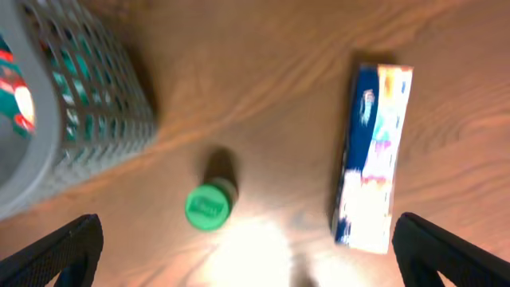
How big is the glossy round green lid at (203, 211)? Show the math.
Real size ~ 6.7 cm
Opposite edges: (191, 224), (223, 192)
Size in the image = sqrt((223 - 191)**2 + (224 - 192)**2) = 45 px
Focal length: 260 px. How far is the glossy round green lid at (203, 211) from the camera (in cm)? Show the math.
Distance = focal length * real size / size in the image = 260 * 6.7 / 45 = 38.7 cm
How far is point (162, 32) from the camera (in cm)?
45.7
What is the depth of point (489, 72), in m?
0.399
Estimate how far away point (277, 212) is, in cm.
44.1
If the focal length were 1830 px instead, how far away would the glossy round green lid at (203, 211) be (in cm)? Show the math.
Distance = focal length * real size / size in the image = 1830 * 6.7 / 45 = 272.5 cm
